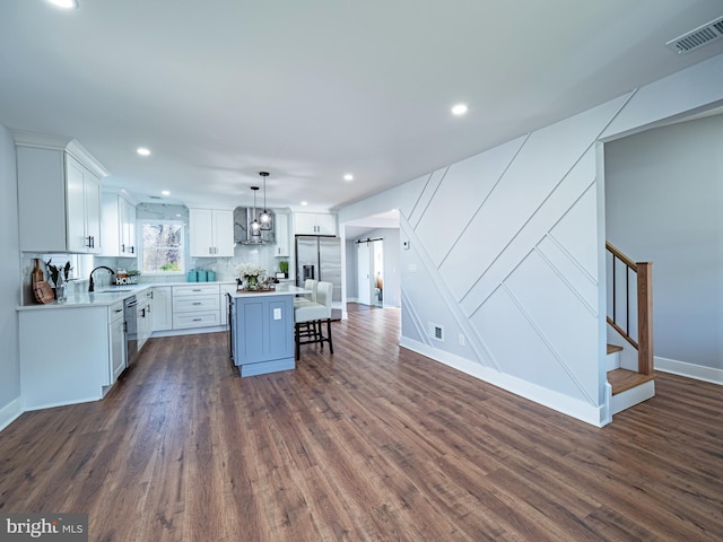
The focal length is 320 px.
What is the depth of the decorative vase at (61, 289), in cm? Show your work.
Edges: (60, 274), (61, 302)
Actual size: about 31.1 cm
Size in the image = sqrt((61 - 60)^2 + (302 - 274)^2) = 28 px
Distance from the camera = focal length * actual size / size in the image = 320 * 31.1 / 28 = 355.4 cm
